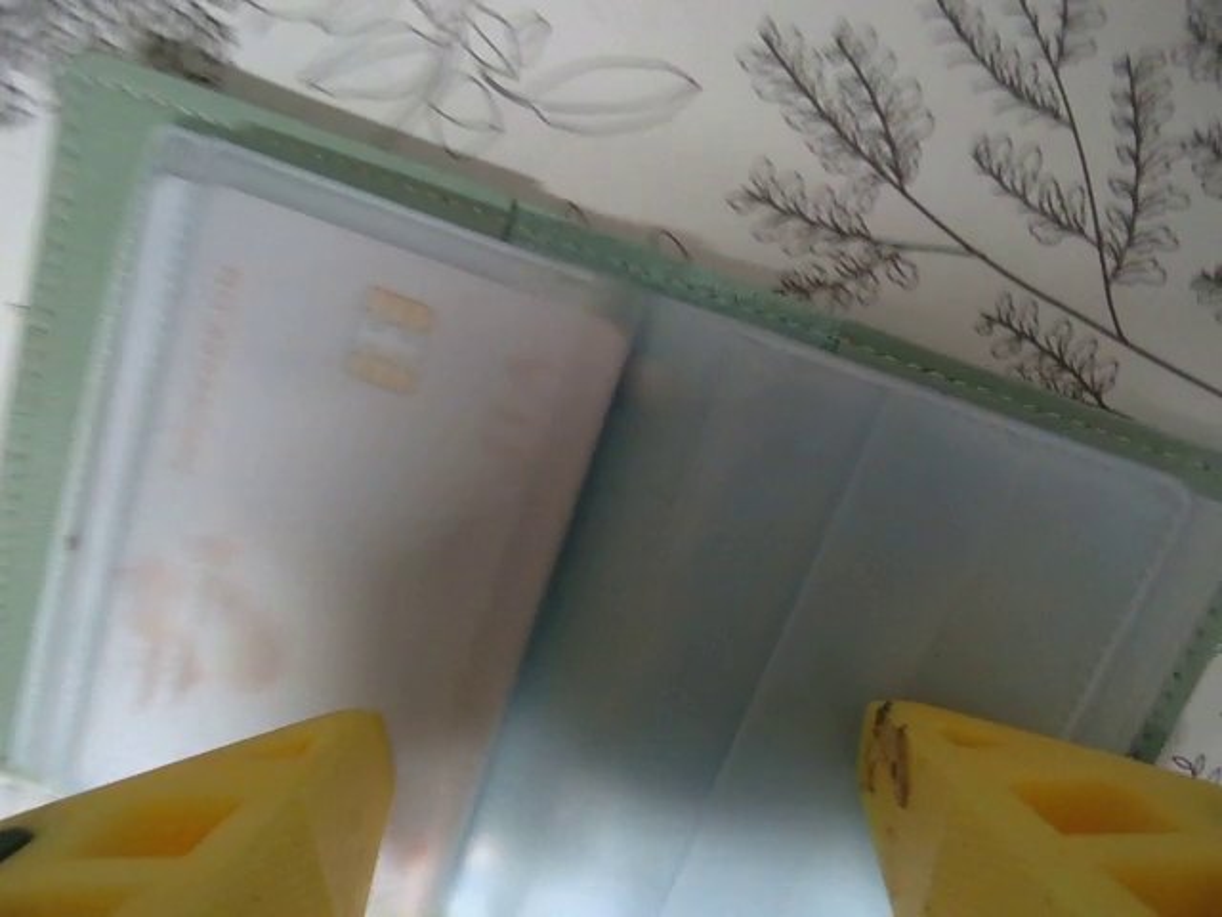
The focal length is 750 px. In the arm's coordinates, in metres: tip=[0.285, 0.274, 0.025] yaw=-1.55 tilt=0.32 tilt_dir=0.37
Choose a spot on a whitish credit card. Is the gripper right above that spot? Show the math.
Whitish credit card: pixel (361, 495)
Spot straight below the gripper: (629, 723)
Error right in the picture ~ -0.033 m
Error up in the picture ~ 0.030 m
Picture right, in the arm's axes = (cos(yaw), sin(yaw)) = (cos(-1.55), sin(-1.55)) = (0.021, -1.000)
Picture up, in the arm's axes = (-sin(yaw), cos(yaw)) = (1.000, 0.021)
Move = error right * picture right + error up * picture up = -0.033 * (0.021, -1.000) + 0.030 * (1.000, 0.021) = (0.029, 0.034) m
Target = tip + move = (0.285, 0.274) + (0.029, 0.034) = (0.314, 0.308) m
Length of the move = sqrt(0.029**2 + 0.034**2) = 0.045 m
Lined up (within 0.02 m)? 0.045 >= 0.02, so no
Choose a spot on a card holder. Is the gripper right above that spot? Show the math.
Card holder: pixel (860, 574)
Spot straight below the gripper: (629, 723)
Error right in the picture ~ 0.029 m
Error up in the picture ~ 0.020 m
Picture right, in the arm's axes = (cos(yaw), sin(yaw)) = (cos(-1.55), sin(-1.55)) = (0.021, -1.000)
Picture up, in the arm's axes = (-sin(yaw), cos(yaw)) = (1.000, 0.021)
Move = error right * picture right + error up * picture up = 0.029 * (0.021, -1.000) + 0.020 * (1.000, 0.021) = (0.021, -0.029) m
Target = tip + move = (0.285, 0.274) + (0.021, -0.029) = (0.306, 0.245) m
Length of the move = sqrt(0.021**2 + (-0.029)**2) = 0.036 m
Lined up (within 0.02 m)? 0.036 >= 0.02, so no
